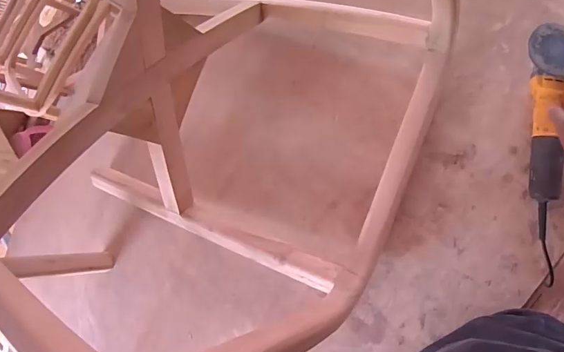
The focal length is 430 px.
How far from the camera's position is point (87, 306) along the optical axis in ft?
3.16

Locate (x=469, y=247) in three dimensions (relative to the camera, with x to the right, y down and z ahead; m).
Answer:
(0.304, 0.114, 0.638)

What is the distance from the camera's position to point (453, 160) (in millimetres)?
676

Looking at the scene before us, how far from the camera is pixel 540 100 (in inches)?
22.53

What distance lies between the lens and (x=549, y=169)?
57.3 cm

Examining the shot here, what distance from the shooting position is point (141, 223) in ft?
3.04

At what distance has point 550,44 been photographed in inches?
21.32

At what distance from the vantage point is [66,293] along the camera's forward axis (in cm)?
99.9

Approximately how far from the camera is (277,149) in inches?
32.03

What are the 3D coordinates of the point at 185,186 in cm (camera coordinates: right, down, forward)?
(-18.2, 1.4, 79.1)

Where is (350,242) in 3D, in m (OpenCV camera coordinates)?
(0.118, 0.114, 0.719)

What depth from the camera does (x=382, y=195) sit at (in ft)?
2.22
